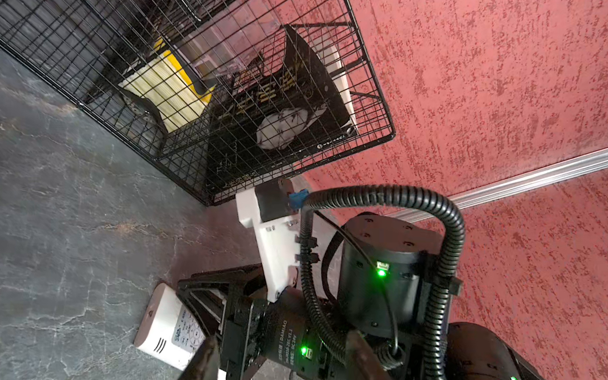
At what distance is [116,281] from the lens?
24.9cm

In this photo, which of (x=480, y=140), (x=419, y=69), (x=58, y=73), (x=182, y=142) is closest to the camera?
(x=58, y=73)

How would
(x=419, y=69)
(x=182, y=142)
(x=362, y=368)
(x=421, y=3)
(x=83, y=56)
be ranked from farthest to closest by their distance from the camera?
(x=419, y=69) > (x=421, y=3) > (x=182, y=142) > (x=83, y=56) > (x=362, y=368)

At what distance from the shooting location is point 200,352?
0.083 meters

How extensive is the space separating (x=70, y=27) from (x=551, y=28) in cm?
72.1

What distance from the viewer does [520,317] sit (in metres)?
0.744

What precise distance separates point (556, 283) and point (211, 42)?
89.1cm

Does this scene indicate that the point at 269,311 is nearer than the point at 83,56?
Yes

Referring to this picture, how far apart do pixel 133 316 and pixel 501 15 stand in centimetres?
66.8

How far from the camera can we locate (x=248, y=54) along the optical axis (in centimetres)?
29.6

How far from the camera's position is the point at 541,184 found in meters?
0.856

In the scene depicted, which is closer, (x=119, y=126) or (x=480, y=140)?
(x=119, y=126)

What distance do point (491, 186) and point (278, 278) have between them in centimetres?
85.7

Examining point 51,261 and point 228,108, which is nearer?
point 51,261

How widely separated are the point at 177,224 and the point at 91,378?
15.3 cm

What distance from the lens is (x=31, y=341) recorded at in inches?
7.32

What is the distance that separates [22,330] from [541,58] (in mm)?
812

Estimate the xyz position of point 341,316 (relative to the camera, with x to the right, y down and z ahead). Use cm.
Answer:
(2.4, 8.1, 20.8)

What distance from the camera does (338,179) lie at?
83.6 centimetres

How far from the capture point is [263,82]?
415mm

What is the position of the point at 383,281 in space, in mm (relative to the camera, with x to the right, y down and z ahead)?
(47, 51, 183)

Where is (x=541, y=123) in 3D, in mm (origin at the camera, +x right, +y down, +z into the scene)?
(540, -144, 714)

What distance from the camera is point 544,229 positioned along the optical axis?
0.809 meters
